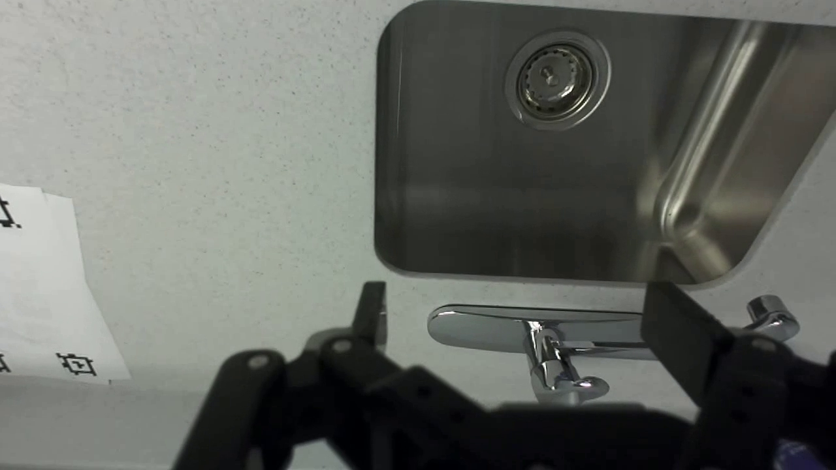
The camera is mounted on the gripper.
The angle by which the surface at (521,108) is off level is 13°.
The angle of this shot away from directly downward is 37°.
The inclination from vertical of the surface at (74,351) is 90°.
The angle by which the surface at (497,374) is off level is 0°.
